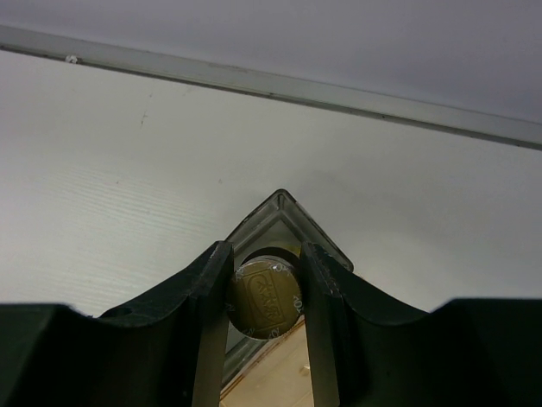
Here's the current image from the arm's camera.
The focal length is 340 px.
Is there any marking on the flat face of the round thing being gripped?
Yes, it has raised lettering or a design in the middle and small pale markings around the rim.

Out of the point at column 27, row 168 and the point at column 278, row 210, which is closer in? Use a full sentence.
Of the point at column 27, row 168 and the point at column 278, row 210, the camera is closer to the point at column 278, row 210.

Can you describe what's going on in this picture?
Two dark gripper fingers are closed around something with a round, gold-coloured top. Beneath it is a clear or greyish square-cornered container, resting on a plain pale surface. A light-coloured strip runs across the upper part of the dimly lit view.

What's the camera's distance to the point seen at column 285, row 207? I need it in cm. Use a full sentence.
The point seen at column 285, row 207 has a depth from the camera of 24.7 cm.

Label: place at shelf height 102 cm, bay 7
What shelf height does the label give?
102 cm

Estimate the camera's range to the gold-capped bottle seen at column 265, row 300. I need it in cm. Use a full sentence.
In camera coordinates, the gold-capped bottle seen at column 265, row 300 has a depth of 11.5 cm.

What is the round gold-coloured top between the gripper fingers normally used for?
It looks like a cap, which is normally used to close a bottle or jar.

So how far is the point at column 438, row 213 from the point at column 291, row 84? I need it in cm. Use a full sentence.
The real-world distance between the point at column 438, row 213 and the point at column 291, row 84 is approximately 18.9 cm.

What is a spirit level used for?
It is used to check whether a surface is perfectly horizontal or vertical.

